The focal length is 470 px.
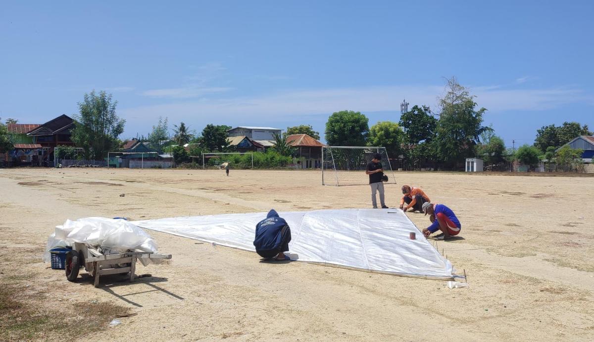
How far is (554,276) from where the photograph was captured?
688 centimetres

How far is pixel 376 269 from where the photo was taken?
23.6 feet

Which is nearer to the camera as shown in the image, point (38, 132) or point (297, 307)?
point (297, 307)

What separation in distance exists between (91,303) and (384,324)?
3.39 m

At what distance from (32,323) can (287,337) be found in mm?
2664

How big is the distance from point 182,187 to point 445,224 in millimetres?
19451

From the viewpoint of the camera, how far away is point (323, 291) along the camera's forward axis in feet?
20.2

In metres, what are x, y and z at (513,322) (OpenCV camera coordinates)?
(2.29, 1.61, 5.04)

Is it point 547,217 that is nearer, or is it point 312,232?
point 312,232

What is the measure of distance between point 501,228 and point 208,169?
5425 cm

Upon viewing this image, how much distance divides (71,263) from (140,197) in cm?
1325

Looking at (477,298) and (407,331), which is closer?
(407,331)

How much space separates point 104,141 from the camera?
7844 centimetres

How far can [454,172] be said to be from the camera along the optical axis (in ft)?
185

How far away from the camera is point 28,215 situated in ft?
43.4

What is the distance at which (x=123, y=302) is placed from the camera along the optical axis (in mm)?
5629

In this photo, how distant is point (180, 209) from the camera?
49.5 feet

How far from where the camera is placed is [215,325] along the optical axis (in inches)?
192

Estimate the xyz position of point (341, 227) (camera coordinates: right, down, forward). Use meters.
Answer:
(0.93, 1.17, 9.88)

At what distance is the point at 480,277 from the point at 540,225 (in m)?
5.80

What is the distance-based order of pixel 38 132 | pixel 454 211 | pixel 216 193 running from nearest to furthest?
pixel 454 211 < pixel 216 193 < pixel 38 132

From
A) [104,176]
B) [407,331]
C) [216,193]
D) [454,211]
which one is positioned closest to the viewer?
[407,331]

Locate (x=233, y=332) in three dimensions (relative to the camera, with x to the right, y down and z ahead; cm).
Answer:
(-63, 161, 470)
